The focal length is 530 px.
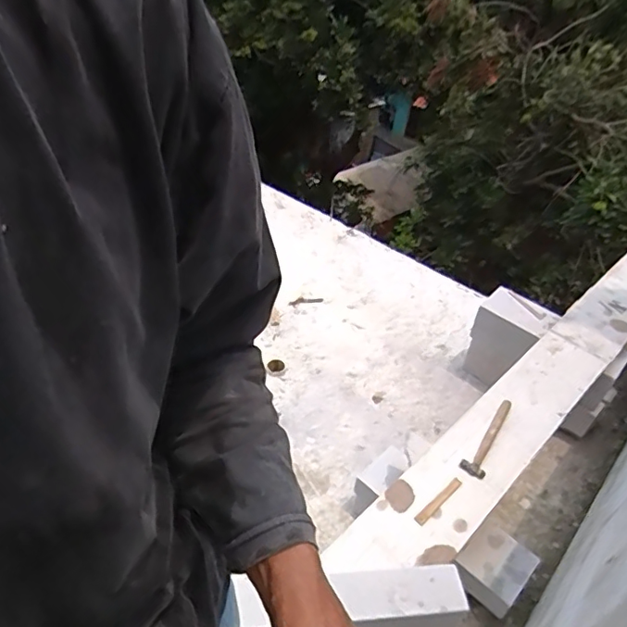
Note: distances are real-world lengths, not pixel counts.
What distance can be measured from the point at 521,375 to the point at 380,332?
0.944 metres

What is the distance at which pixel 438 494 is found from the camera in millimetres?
1523

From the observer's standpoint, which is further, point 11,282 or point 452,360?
point 452,360

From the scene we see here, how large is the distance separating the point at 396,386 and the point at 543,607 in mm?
1083

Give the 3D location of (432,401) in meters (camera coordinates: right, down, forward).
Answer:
(0.532, 0.392, 2.371)

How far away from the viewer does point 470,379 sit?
8.088 ft

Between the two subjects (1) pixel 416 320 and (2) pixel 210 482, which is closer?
(2) pixel 210 482

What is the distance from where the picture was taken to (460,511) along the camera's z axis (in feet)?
4.835

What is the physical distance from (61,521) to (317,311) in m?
2.516

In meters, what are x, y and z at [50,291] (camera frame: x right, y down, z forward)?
(-0.103, -0.009, 0.209)

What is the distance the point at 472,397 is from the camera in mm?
2414

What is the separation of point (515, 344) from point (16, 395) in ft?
6.969

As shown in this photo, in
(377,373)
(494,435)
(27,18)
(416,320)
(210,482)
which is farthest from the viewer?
(416,320)

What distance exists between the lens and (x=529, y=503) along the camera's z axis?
1999mm

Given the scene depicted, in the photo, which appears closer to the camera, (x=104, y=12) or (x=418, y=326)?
(x=104, y=12)

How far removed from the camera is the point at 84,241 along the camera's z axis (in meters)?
0.212

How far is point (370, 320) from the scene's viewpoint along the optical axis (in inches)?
106.01

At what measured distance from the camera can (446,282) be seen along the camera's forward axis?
2.892 metres

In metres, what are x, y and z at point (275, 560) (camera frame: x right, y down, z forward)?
(-0.021, 0.139, 0.299)

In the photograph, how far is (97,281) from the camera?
8.79 inches

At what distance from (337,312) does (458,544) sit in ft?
4.956

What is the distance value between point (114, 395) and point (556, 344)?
2.018 m

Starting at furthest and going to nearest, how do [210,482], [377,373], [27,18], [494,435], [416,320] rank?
[416,320]
[377,373]
[494,435]
[210,482]
[27,18]
